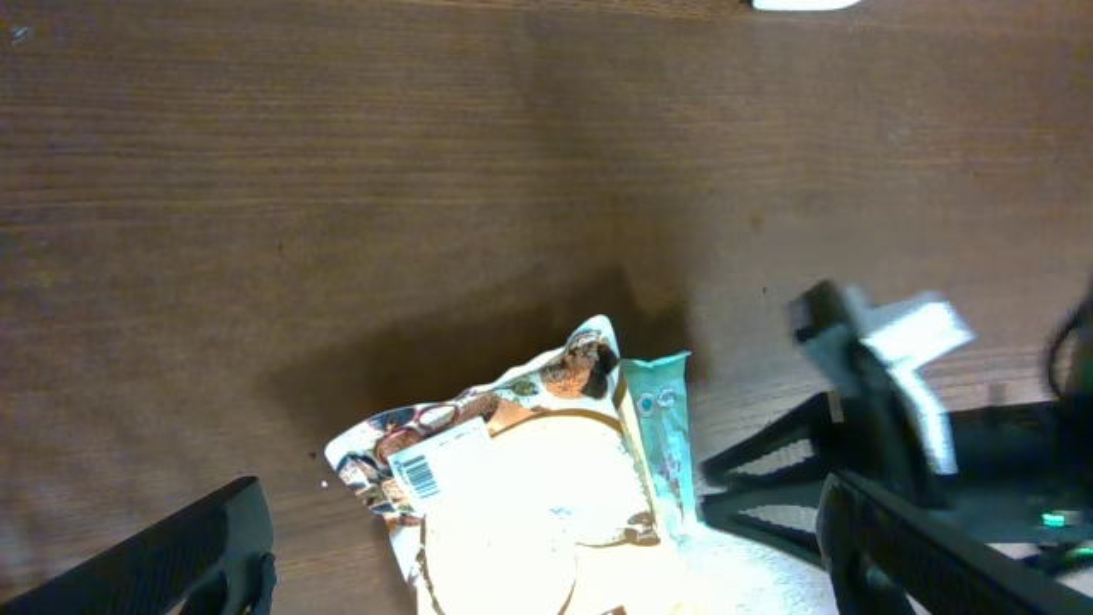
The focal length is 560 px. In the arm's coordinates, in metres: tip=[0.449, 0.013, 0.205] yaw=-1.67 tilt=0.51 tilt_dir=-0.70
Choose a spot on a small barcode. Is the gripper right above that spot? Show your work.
Small barcode: pixel (415, 467)
Going straight down, the gripper lands at: (423, 357)
Offset right in the image: about -0.007 m
Offset up in the image: about -0.047 m
Image right, in the arm's axes = (cos(yaw), sin(yaw)) = (cos(-1.67), sin(-1.67)) = (-0.099, -0.995)
Image up, in the arm's axes = (-sin(yaw), cos(yaw)) = (0.995, -0.099)
Move = offset right * image right + offset up * image up = -0.007 * (-0.099, -0.995) + (-0.047) * (0.995, -0.099) = (-0.046, 0.012) m
New position = tip + move = (0.449, 0.013) + (-0.046, 0.012) = (0.403, 0.025) m
Length of the move = sqrt((-0.046)^2 + 0.012^2) = 0.048 m
Lined up (within 0.02 m)? 0.048 >= 0.02, so no
